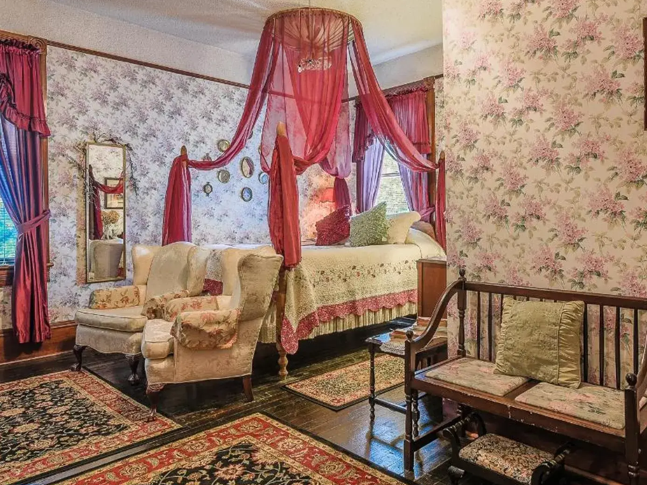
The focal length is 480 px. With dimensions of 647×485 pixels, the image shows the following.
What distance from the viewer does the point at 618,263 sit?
7.07 ft

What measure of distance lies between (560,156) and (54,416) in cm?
334

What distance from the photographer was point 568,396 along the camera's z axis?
6.58 ft

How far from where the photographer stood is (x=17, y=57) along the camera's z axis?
430 cm

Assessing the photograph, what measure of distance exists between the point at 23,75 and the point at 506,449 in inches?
185

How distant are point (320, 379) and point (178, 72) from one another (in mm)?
3734

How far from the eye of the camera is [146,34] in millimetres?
5182

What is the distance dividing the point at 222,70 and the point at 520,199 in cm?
439

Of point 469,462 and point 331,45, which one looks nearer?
point 469,462

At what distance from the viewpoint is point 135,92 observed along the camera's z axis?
16.7 feet

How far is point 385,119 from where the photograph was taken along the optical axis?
399 cm

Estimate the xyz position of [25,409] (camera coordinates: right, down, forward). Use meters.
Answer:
(-1.91, 1.07, 3.31)

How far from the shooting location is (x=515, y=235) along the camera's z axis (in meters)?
2.52

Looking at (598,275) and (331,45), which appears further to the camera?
(331,45)

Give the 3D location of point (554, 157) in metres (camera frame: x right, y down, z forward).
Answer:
(1.16, -0.43, 2.35)

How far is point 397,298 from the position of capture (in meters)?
4.73

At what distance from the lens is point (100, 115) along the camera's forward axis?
4.86m

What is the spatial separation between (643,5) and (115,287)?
4.18 meters

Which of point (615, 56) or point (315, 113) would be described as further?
point (315, 113)

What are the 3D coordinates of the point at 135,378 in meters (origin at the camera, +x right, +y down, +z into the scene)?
(-1.36, 0.99, 3.70)

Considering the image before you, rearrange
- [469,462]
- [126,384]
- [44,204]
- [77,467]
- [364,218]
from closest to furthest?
[469,462]
[77,467]
[126,384]
[44,204]
[364,218]

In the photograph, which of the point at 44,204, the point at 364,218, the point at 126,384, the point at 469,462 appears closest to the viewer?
the point at 469,462

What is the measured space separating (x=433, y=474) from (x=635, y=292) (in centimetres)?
126
